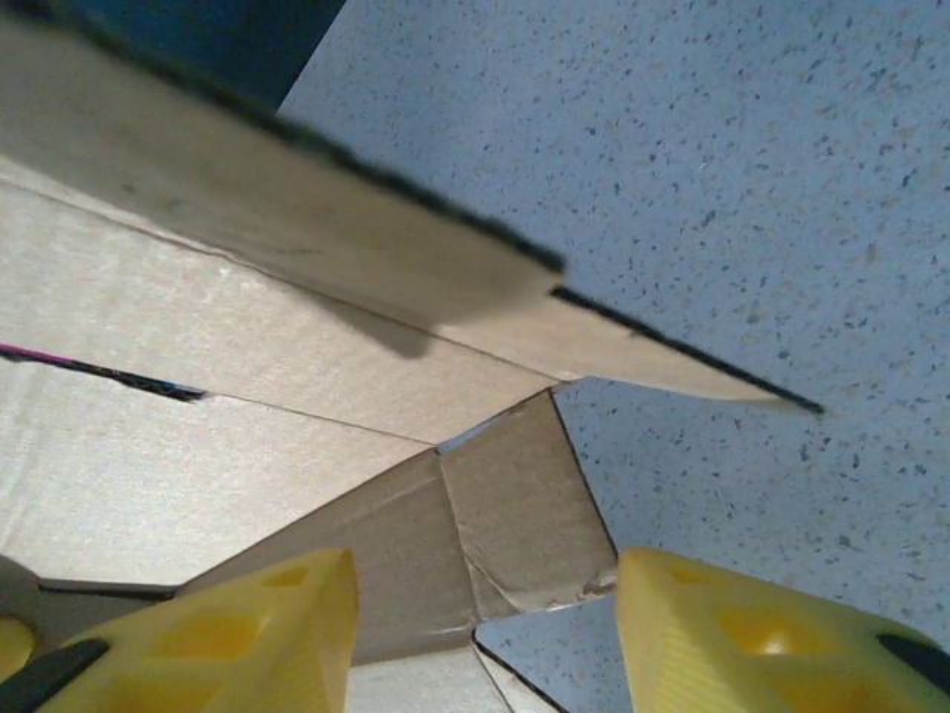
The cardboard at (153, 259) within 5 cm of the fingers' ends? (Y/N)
N.

